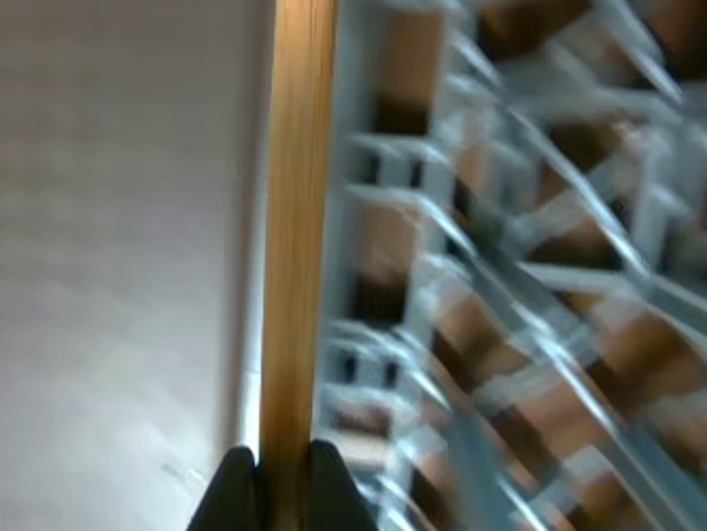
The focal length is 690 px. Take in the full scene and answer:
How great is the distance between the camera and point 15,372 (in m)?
0.249

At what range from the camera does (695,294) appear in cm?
23.5

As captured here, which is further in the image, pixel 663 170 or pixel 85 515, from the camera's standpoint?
pixel 85 515

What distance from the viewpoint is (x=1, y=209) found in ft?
0.775

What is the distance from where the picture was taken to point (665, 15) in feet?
0.717

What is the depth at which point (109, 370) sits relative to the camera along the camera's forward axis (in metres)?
0.248

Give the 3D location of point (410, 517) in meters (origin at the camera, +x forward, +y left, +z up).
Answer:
(0.255, -0.020, -0.091)

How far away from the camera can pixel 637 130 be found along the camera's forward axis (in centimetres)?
22.4

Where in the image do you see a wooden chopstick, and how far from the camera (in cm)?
[306, 149], 8.3 cm

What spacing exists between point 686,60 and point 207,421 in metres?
0.198

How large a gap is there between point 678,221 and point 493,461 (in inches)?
3.97

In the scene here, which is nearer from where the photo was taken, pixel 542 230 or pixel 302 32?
pixel 302 32

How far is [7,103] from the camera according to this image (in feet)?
0.749

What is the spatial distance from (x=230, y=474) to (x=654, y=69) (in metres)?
0.195

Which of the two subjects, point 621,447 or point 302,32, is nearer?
point 302,32

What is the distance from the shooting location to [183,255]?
238 millimetres

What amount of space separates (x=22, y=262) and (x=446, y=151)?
15.5 centimetres

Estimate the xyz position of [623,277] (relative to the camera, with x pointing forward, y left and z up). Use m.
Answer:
(0.235, -0.086, -0.004)
